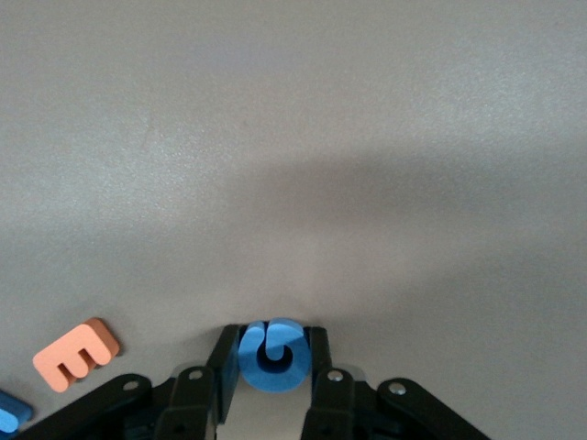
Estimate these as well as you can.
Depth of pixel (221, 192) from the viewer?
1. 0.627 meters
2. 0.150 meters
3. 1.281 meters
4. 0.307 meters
2

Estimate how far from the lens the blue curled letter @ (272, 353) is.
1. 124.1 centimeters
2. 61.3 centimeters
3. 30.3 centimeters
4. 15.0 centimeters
4

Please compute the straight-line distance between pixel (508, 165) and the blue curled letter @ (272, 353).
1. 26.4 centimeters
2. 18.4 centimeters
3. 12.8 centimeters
3

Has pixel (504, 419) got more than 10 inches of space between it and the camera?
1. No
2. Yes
1

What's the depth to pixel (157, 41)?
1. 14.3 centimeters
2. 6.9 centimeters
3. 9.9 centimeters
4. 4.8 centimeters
1

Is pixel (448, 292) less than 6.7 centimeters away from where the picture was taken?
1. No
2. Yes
1

